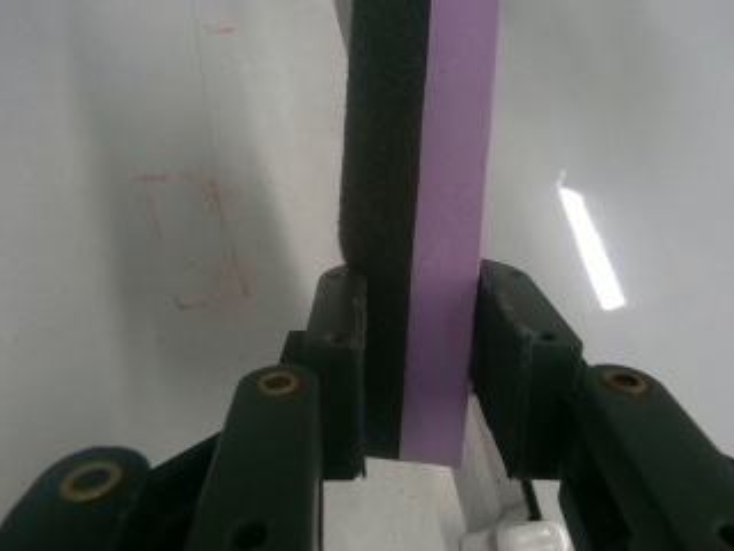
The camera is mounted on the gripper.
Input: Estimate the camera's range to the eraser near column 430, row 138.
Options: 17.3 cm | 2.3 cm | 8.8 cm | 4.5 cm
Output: 8.8 cm
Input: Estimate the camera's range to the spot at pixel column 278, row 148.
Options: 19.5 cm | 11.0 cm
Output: 19.5 cm
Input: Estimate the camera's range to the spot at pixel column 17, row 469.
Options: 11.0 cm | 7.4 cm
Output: 11.0 cm
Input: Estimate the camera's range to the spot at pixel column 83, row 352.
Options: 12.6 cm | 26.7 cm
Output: 12.6 cm
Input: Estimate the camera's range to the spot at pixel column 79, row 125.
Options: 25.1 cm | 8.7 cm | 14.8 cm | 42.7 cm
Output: 14.8 cm
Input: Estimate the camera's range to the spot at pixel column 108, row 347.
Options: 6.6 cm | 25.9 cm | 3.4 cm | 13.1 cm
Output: 13.1 cm
